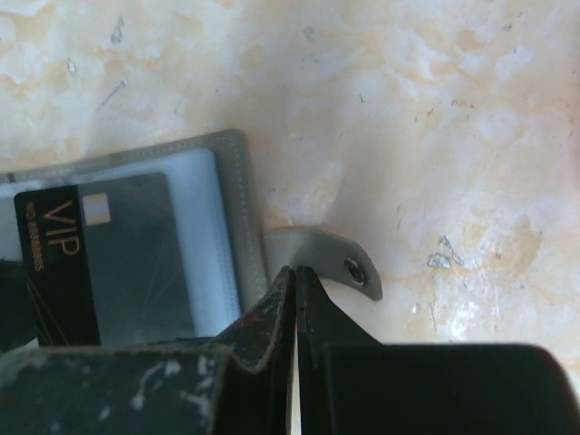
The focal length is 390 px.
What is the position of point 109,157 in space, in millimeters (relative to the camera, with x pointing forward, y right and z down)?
(167, -75, -25)

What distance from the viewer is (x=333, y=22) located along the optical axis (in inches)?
5.59

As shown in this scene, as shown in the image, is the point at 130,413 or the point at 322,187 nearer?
the point at 130,413

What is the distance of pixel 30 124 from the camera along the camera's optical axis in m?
0.174

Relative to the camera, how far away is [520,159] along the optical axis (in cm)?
13.2

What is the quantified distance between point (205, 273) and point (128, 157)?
58mm

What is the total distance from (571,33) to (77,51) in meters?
0.186

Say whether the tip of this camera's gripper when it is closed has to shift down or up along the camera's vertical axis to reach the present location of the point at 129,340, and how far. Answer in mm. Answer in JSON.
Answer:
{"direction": "down", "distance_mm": 28}

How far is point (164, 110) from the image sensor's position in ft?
0.523

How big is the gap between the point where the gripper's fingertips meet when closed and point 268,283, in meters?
0.015

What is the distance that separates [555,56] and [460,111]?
3.5 cm

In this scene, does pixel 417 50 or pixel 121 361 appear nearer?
pixel 121 361

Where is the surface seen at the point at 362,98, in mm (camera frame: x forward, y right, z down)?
(142, 26, -43)

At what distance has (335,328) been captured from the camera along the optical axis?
87 millimetres

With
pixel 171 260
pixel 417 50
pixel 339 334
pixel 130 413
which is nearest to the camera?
pixel 130 413

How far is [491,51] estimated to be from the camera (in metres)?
0.131

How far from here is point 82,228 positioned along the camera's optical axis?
0.159m

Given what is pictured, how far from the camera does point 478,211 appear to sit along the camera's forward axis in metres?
0.136

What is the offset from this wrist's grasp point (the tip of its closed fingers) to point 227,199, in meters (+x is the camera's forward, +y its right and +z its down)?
(0.007, -0.028, -0.028)

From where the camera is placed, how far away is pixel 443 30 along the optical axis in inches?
5.27

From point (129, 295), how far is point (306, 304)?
0.292 ft

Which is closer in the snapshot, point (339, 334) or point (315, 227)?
point (339, 334)

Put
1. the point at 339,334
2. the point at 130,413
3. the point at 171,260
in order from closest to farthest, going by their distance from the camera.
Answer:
the point at 130,413 → the point at 339,334 → the point at 171,260

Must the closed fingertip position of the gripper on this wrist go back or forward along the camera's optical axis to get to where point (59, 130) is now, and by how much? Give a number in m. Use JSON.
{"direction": "forward", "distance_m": 0.022}

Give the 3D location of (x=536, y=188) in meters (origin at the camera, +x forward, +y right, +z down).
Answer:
(0.131, 0.086, -0.010)

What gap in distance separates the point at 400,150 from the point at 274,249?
6.1 cm

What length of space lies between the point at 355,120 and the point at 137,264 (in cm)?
10.2
